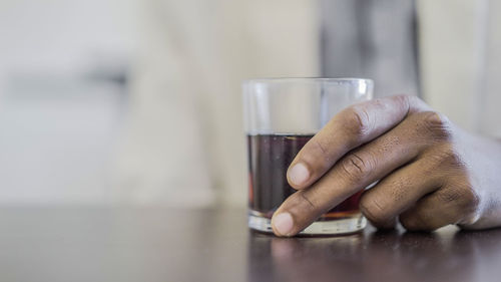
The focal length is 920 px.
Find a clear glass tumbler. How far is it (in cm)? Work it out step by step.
Pixel: (287, 136)
Opposite edges: (297, 78), (301, 233)
Span in pixels = √((301 - 297)² + (233 - 78)²) = 155 px
Actual span ≈ 9.2 cm
Depth = focal length × actual span / span in pixels = 920 × 9.2 / 155 = 54.6 cm
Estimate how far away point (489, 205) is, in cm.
56.6
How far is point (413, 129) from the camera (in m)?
0.537
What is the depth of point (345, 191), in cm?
52.2
